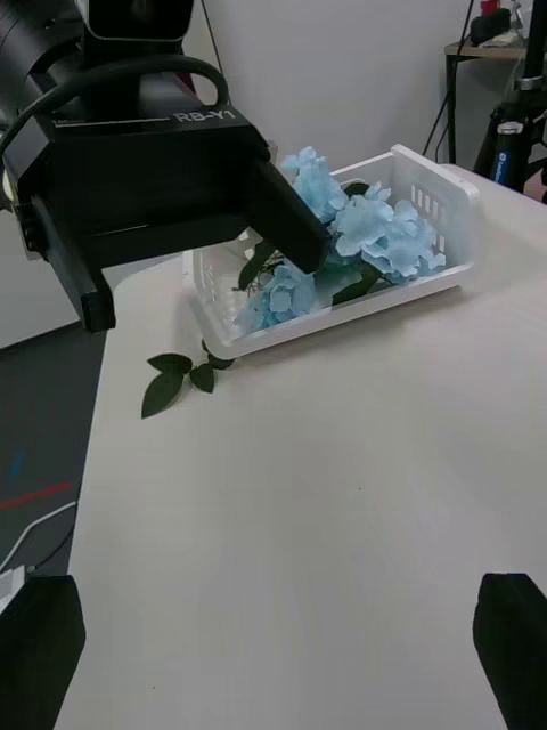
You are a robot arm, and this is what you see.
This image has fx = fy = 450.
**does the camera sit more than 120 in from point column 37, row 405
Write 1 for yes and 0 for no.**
0

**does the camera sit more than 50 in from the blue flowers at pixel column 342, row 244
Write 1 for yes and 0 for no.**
0

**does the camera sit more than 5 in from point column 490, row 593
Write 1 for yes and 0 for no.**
0

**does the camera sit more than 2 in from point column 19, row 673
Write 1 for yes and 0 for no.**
1

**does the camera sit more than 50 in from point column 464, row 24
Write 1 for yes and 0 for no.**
1

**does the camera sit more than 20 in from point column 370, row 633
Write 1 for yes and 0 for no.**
0

